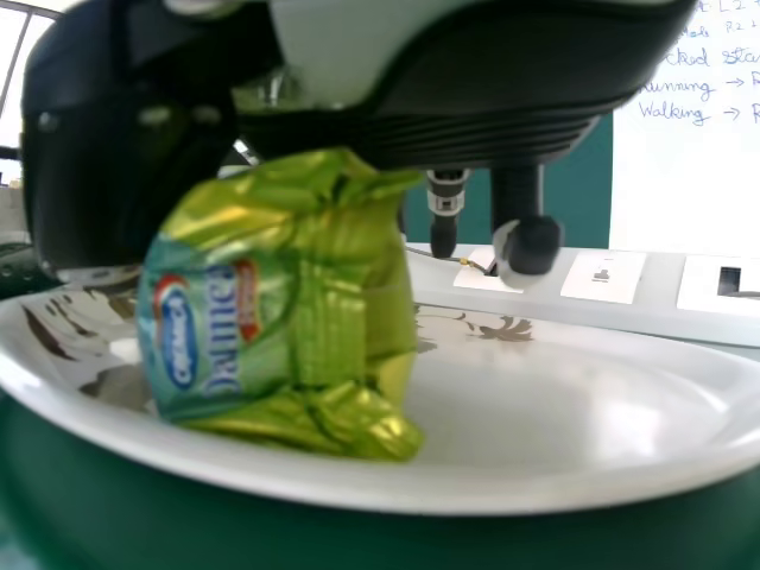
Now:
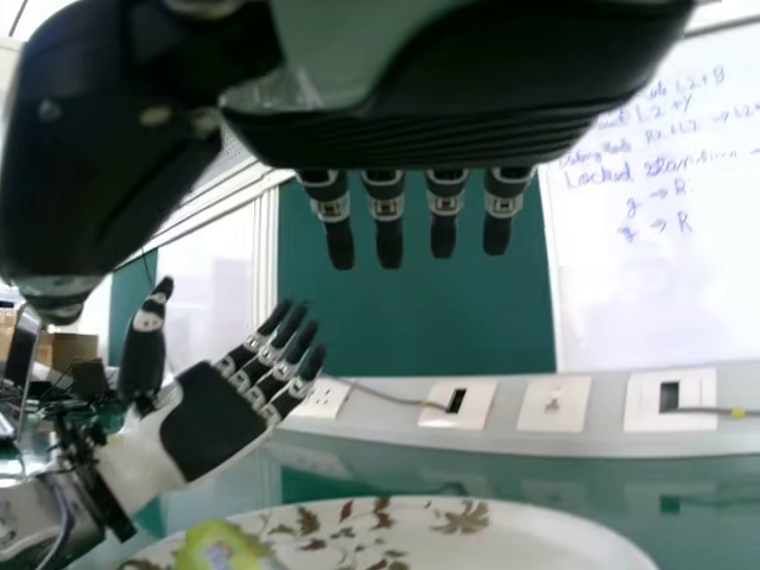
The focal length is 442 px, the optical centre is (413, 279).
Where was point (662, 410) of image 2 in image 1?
[720, 292]
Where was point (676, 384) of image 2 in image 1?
[737, 270]
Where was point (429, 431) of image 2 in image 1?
[464, 291]
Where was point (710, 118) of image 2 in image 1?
out of view
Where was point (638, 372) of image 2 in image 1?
[696, 255]
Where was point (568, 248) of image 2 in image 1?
[636, 124]
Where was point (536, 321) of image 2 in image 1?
[593, 194]
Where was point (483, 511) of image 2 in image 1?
[526, 327]
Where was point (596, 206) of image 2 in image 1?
[670, 85]
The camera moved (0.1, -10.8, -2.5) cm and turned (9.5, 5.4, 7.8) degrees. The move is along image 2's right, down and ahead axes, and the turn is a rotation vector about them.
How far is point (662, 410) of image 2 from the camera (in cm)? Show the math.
Same point in image 1: (720, 292)
Lens distortion: too large to triangulate
Estimated depth ≈ 44.7 cm
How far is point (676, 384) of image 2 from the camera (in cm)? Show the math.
Same point in image 1: (737, 270)
Lens distortion: too large to triangulate
Estimated depth ≈ 46.1 cm
